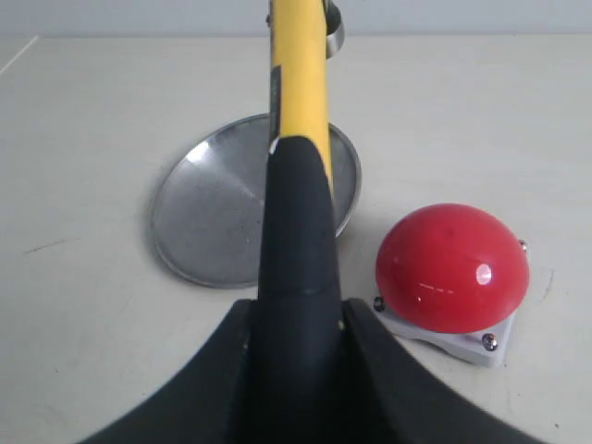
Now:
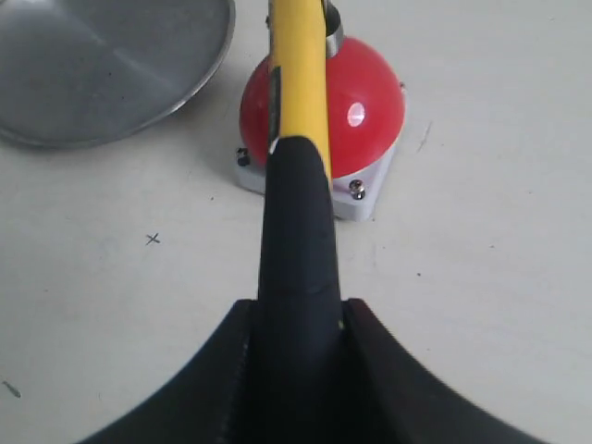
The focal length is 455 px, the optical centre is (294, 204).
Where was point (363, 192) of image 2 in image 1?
[495, 345]
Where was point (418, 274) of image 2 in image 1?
[556, 425]
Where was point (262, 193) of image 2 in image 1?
[394, 333]
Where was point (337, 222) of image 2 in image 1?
[468, 366]
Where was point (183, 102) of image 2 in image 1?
hidden
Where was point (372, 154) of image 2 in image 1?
[501, 310]
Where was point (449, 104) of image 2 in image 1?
[569, 248]
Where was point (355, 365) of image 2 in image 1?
on the gripper
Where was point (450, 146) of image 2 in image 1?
[575, 292]
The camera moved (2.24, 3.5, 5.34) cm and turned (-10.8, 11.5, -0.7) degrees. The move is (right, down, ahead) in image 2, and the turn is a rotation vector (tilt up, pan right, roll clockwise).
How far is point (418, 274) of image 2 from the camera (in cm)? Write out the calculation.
Same point in image 1: (556, 425)
Lens distortion: small
Without the rotation = (556, 425) rotated by (10.8, -11.5, 0.7) degrees = (431, 315)
Parallax in y = 315 − 274 = 41 px
Pixels from centre = 315 − 204 = 111 px
Depth = (focal length × move down − pixels from centre × move ahead) / parallax = (455 × 3.5 − 111 × 5.34) / 41 = (1592.5 − 592.74) / 41 = 999.76 / 41 = 24.4 cm
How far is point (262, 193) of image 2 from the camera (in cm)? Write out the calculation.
Same point in image 1: (394, 333)
Lens distortion: small
Without the rotation = (394, 333) rotated by (10.8, -11.5, 0.7) degrees = (298, 243)
Parallax in y = 243 − 193 = 50 px
Pixels from centre = 243 − 204 = 39 px
Depth = (focal length × move down − pixels from centre × move ahead) / parallax = (455 × 3.5 − 39 × 5.34) / 50 = (1592.5 − 208.26) / 50 = 1384.24 / 50 = 27.7 cm
